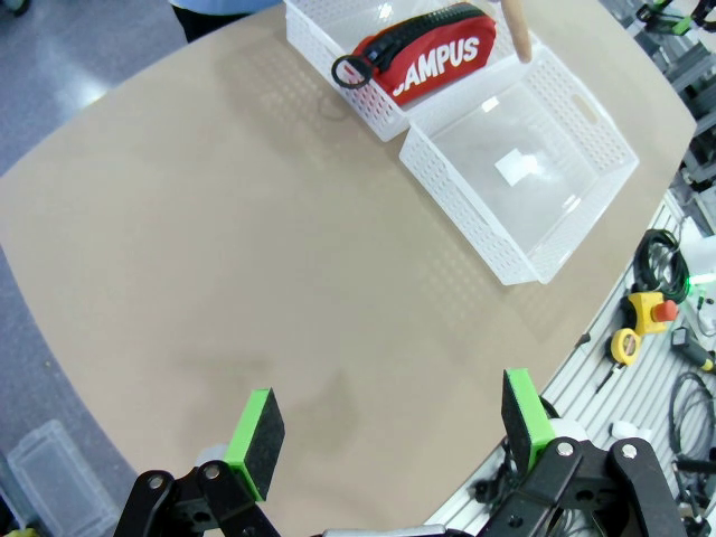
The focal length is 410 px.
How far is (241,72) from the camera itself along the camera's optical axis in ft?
1.41

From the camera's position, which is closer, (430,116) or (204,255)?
(204,255)

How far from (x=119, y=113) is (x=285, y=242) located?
10.07 inches

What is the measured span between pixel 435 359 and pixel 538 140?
0.34m

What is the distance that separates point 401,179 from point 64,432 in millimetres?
1333

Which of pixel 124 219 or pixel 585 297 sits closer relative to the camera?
pixel 124 219

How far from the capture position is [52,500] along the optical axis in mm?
933

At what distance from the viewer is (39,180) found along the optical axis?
346 mm

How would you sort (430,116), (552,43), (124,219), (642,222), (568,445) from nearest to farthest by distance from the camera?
(568,445) → (124,219) → (430,116) → (642,222) → (552,43)

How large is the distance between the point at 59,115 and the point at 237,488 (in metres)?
1.80

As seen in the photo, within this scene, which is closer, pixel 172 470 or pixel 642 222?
pixel 172 470

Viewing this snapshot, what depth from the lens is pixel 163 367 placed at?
1.130 feet

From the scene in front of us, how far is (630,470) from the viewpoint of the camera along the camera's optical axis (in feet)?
0.25

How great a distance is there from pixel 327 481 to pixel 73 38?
2087 millimetres

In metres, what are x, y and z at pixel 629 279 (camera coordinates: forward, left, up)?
(0.672, -0.524, -0.007)

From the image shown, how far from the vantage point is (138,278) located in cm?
35.6

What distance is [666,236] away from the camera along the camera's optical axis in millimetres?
684

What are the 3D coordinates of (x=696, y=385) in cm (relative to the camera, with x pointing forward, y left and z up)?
(66.6, -76.0, -24.9)

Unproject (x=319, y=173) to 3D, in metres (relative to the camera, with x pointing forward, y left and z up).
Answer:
(0.422, 0.044, 0.108)

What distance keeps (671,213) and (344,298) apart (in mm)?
855

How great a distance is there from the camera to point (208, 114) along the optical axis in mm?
408

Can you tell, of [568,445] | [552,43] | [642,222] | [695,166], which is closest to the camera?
[568,445]

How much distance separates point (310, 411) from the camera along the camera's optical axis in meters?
0.37
